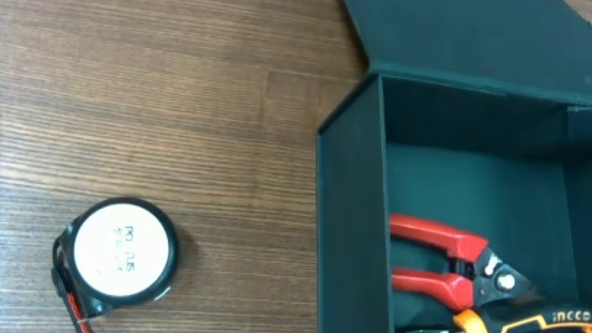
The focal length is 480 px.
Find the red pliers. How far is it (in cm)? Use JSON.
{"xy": [481, 281], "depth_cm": 29.9}
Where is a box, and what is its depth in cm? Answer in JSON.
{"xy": [494, 135], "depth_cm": 30.4}
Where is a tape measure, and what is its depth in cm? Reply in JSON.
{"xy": [114, 254], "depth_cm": 22.7}
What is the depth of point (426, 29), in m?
0.27
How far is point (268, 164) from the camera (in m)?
0.30
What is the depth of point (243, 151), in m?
0.29
